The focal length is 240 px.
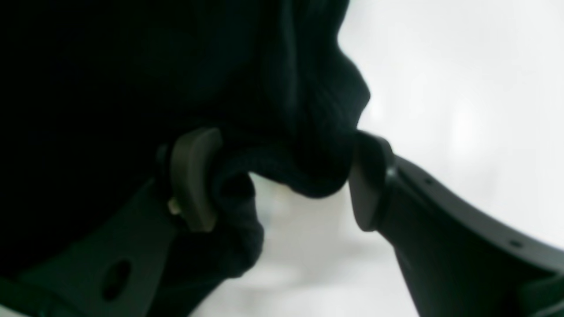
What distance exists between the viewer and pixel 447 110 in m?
0.153

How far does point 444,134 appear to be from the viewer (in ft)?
0.511

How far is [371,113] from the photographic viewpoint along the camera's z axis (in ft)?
0.507

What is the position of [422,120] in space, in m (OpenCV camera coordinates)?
(0.090, -0.025, 0.155)

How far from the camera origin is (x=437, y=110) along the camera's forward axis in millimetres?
153

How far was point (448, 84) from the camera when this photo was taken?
0.151 m

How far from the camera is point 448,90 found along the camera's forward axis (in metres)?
0.151

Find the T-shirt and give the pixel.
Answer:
(291,132)

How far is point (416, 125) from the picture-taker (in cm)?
15.5

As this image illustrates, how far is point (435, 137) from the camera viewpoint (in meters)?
0.156

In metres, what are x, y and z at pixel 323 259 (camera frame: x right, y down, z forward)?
(0.027, 0.066, 0.158)
